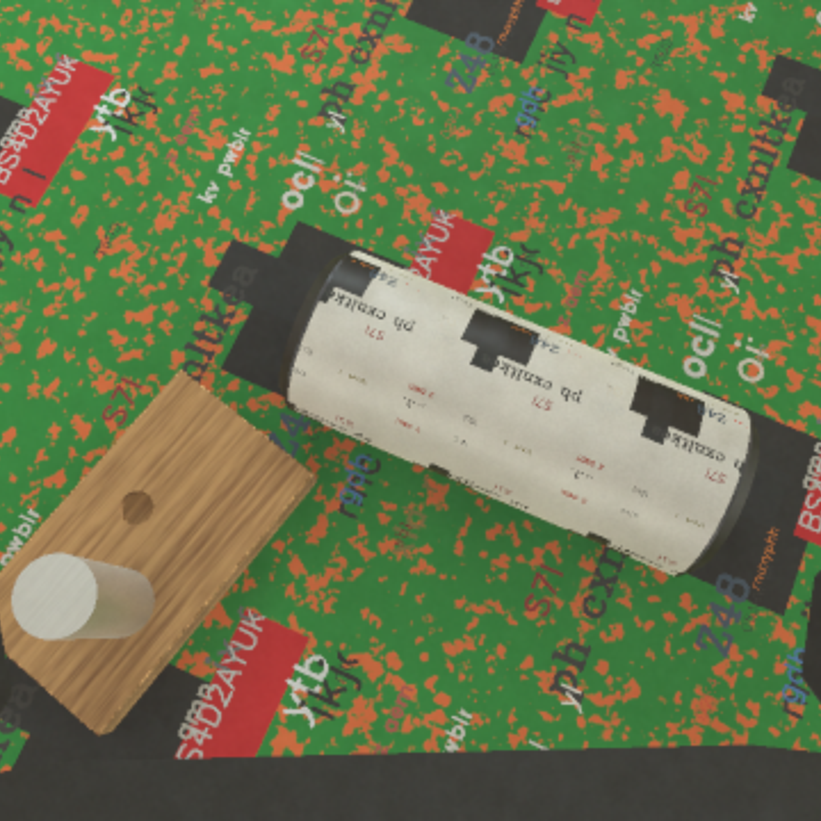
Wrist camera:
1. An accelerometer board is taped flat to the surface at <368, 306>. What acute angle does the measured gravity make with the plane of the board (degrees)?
About 81 deg.
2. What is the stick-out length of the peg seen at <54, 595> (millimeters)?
About 52 mm.
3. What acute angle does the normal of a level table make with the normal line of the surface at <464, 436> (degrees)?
About 43 deg.
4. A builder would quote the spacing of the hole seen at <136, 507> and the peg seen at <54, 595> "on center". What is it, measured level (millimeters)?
About 29 mm.
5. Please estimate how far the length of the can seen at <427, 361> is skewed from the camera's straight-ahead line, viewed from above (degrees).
About 70 deg.
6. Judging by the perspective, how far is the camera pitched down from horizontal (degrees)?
About 76 deg.
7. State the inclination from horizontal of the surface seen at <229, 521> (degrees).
About 0 deg.
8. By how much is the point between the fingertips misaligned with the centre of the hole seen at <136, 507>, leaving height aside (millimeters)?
About 90 mm.
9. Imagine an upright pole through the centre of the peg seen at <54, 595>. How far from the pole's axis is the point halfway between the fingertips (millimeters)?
About 85 mm.
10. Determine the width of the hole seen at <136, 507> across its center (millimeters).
About 10 mm.
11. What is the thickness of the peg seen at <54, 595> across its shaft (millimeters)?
About 21 mm.
